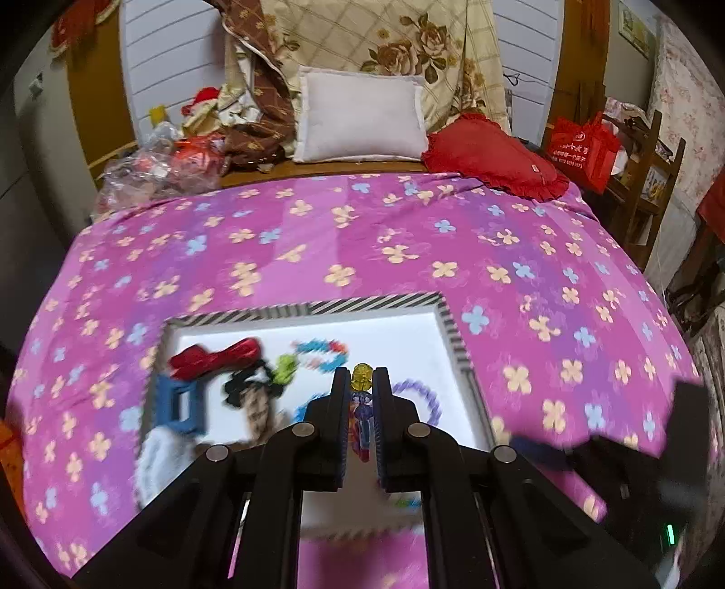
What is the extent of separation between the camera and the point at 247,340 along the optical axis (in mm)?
279

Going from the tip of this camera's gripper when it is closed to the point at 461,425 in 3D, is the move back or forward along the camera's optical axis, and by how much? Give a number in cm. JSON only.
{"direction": "forward", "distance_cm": 11.1}

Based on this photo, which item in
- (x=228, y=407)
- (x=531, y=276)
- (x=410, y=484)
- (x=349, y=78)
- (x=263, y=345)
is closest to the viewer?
(x=410, y=484)

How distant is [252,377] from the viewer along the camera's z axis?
253 millimetres

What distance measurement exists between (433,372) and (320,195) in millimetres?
393

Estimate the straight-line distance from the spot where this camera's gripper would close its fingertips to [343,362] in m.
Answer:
0.156

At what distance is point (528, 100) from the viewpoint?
0.795 metres

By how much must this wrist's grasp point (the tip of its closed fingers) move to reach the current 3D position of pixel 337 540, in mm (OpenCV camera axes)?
(-21, 165, 42)

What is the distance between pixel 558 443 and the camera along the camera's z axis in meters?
0.219

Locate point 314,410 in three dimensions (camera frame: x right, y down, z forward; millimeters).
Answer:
(-17, 38, 93)

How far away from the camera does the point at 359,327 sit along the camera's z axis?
0.313 m

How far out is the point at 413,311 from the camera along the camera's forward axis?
1.054 ft

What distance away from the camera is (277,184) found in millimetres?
554

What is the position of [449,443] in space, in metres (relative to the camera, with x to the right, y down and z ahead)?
(0.025, 0.040, 0.070)

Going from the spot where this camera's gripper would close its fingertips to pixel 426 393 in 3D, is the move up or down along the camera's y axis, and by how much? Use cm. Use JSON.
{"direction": "down", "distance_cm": 5.4}

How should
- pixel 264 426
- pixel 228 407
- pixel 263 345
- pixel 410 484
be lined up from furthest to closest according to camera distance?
pixel 263 345, pixel 228 407, pixel 264 426, pixel 410 484

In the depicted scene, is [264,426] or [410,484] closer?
[410,484]

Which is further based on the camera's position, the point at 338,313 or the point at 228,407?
the point at 338,313

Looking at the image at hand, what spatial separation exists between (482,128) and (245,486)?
0.914 metres

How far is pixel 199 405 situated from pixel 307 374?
0.119 m

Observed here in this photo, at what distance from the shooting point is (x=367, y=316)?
0.316m

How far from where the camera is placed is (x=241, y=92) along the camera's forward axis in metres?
0.623

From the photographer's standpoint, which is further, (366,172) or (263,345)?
(366,172)

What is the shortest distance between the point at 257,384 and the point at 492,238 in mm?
428

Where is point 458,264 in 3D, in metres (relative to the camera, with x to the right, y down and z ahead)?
(0.141, -0.059, 0.393)

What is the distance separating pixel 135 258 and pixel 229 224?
212 millimetres

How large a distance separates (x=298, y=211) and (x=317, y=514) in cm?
45.8
